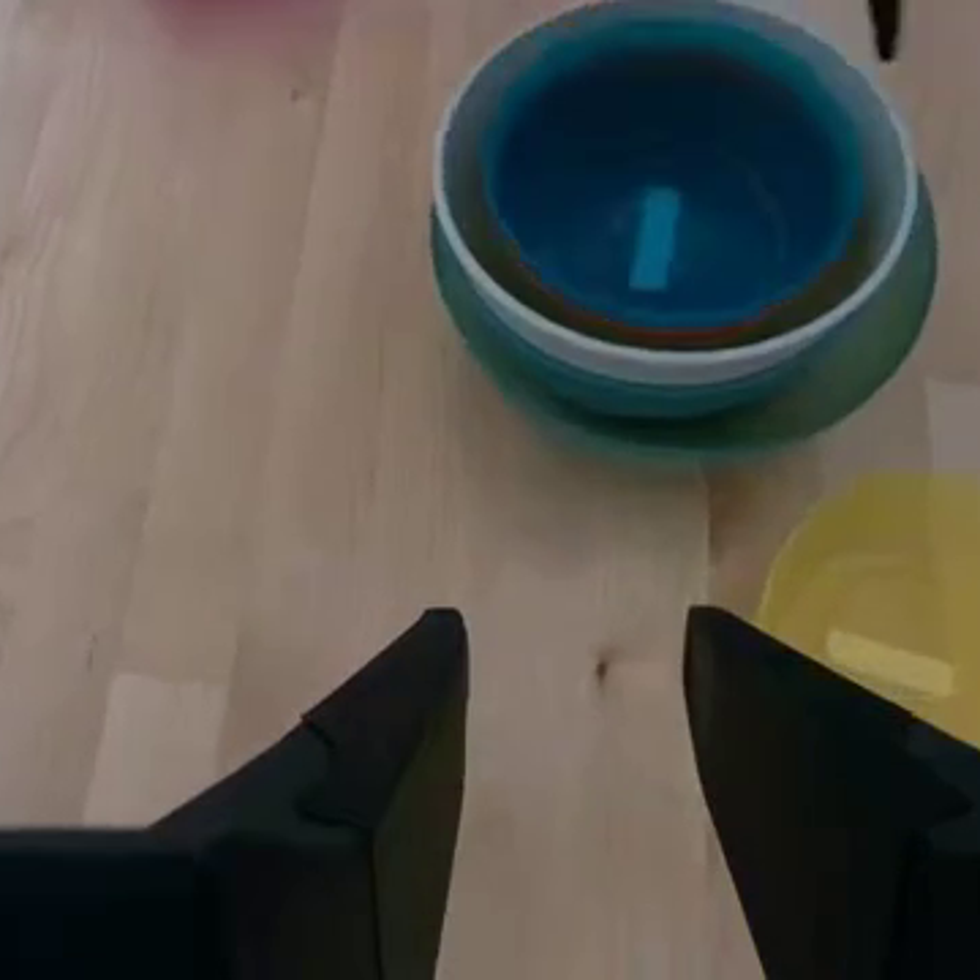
Picture-wise, does getting the white bowl @ (641, 366) to the blue bowl @ (671, 148) require moving it down or up?
[a] down
[b] up
b
If the gripper were moved to the right, would it end up farther from the blue bowl @ (671, 148)?
[a] No
[b] Yes
a
To widen the gripper's gap from the white bowl @ (641, 366), is a move to the left or to the right needed?
[a] left
[b] right
a
